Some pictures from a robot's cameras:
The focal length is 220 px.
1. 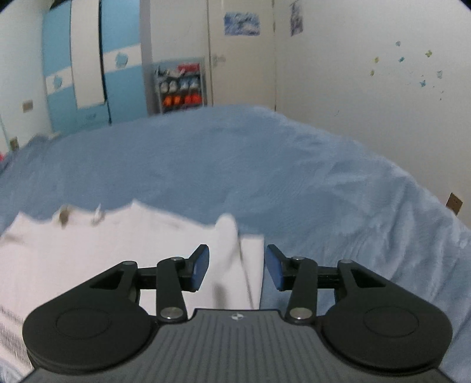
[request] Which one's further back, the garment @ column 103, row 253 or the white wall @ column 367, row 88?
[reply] The white wall
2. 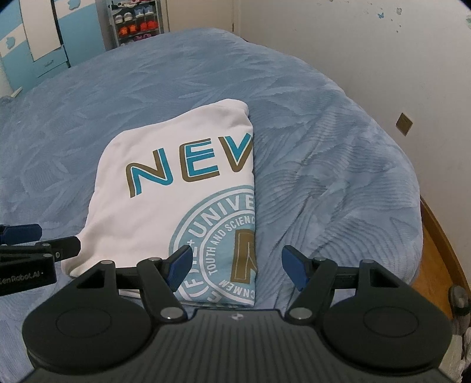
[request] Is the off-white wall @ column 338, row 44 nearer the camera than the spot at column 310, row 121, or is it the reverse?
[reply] The spot at column 310, row 121
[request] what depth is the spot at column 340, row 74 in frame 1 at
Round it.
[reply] About 125 centimeters
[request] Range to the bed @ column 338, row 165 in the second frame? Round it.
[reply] About 24 centimeters
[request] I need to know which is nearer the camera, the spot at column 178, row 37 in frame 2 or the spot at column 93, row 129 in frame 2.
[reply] The spot at column 93, row 129 in frame 2
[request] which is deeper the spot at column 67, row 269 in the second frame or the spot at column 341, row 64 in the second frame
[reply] The spot at column 341, row 64 in the second frame
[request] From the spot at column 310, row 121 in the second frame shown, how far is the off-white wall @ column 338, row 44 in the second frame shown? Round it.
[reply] About 120 centimeters
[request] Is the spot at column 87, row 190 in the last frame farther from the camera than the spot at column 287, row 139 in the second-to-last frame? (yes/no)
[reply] No
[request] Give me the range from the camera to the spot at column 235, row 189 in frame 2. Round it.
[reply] About 23 centimeters
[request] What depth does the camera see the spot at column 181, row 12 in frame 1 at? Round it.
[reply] About 165 centimeters
